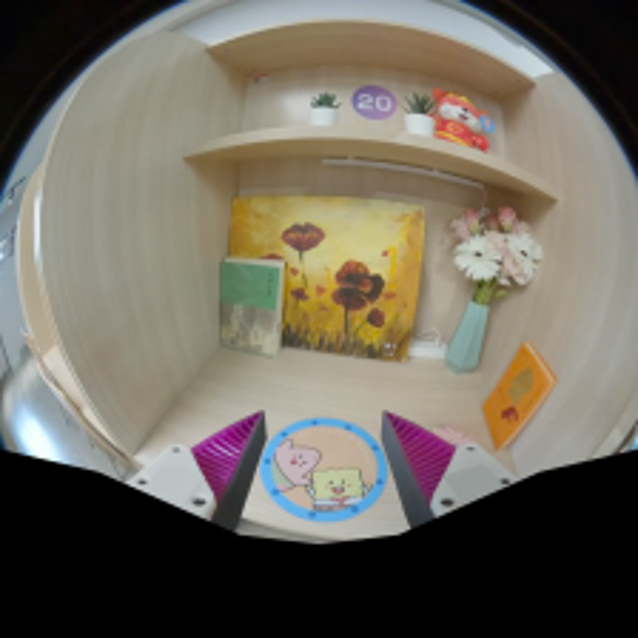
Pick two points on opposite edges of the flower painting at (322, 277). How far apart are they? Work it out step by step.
True size ≈ 38.5 cm
Edges: (315, 349), (330, 199)
Size in pixels = √((330 - 315)² + (349 - 199)²) = 151 px
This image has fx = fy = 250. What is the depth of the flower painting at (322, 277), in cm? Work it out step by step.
Depth = focal length · true size / size in pixels = 250 · 38.5 / 151 = 63.7 cm
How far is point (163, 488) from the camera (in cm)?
6.0
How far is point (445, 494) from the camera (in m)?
0.062
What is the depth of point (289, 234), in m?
0.595
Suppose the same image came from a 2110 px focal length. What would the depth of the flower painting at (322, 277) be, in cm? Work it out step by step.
Depth = focal length · true size / size in pixels = 2110 · 38.5 / 151 = 538.0 cm
